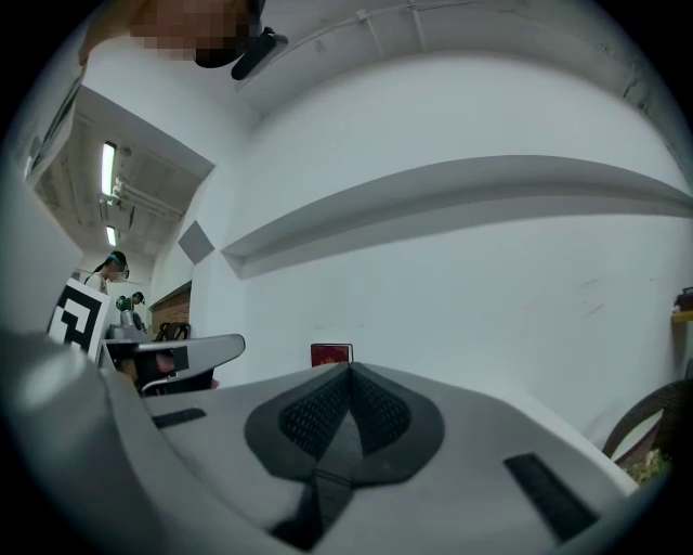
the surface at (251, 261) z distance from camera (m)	0.913
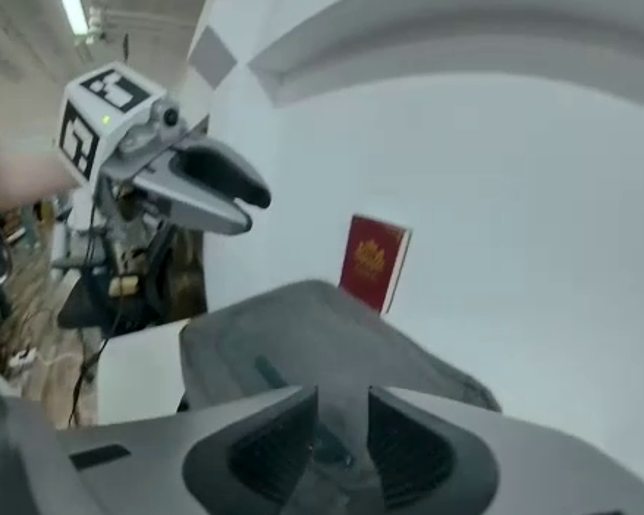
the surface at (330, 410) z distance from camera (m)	0.238
